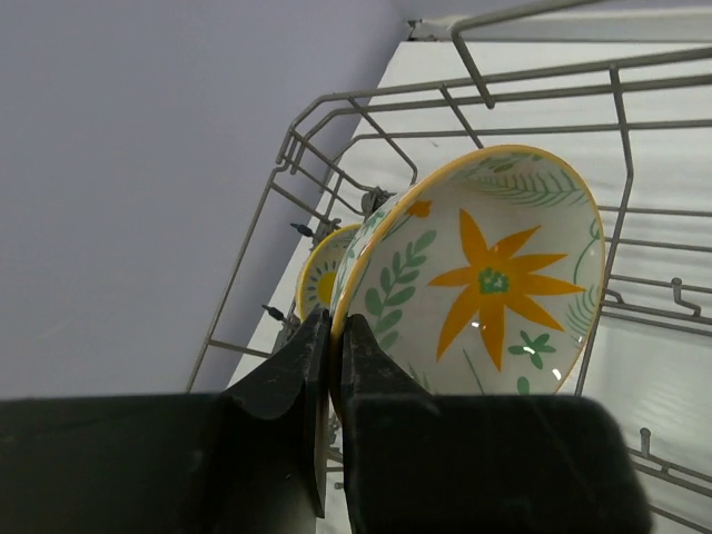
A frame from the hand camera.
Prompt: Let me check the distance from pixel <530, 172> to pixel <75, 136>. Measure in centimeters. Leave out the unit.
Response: 40.0

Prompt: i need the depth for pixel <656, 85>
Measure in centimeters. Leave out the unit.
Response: 23.8

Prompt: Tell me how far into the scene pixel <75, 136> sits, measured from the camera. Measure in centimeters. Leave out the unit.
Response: 38.3

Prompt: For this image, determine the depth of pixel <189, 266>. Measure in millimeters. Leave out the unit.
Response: 502

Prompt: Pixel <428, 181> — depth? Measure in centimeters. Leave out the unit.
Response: 12.5

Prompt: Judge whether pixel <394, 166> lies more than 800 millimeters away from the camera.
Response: nope

